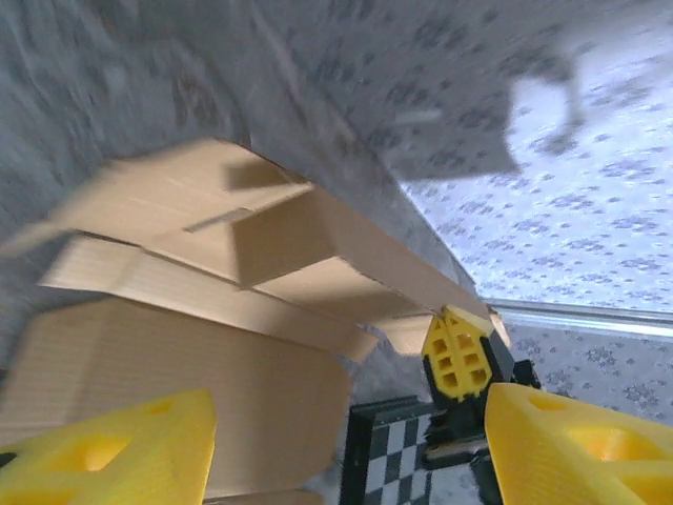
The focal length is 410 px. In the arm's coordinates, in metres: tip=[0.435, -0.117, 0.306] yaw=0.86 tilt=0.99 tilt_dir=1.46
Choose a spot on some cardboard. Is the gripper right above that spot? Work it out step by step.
Cardboard: pixel (97, 358)
Where the gripper would land: (13, 319)
Offset right in the image ≈ 0.052 m
Offset up in the image ≈ -0.033 m
Image right, in the arm's axes = (cos(yaw), sin(yaw)) = (cos(0.86), sin(0.86)) = (0.652, 0.758)
Image up, in the arm's axes = (-sin(yaw), cos(yaw)) = (-0.758, 0.652)
Move = offset right * image right + offset up * image up = 0.052 * (0.652, 0.758) + (-0.033) * (-0.758, 0.652) = (0.059, 0.018) m
New position = tip + move = (0.435, -0.117) + (0.059, 0.018) = (0.494, -0.099) m
Distance to move = sqrt(0.059^2 + 0.018^2) = 0.062 m
Lined up (within 0.02 m)? 0.062 >= 0.02, so no
